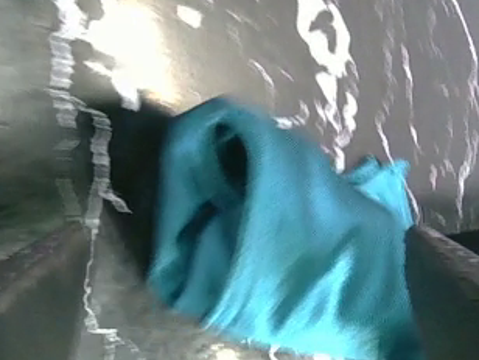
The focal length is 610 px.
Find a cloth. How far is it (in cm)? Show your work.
Location: (280, 248)
Opposite edges: (278, 346), (313, 143)
Span in the image = sqrt((313 - 278)^2 + (346 - 143)^2) = 206 px
True span ≈ 6.8 cm
Distance from the camera = focal length * true span / span in the image = 610 * 6.8 / 206 = 20.1 cm
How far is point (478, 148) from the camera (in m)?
0.330
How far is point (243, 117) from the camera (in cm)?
18.0
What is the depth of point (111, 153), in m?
0.182
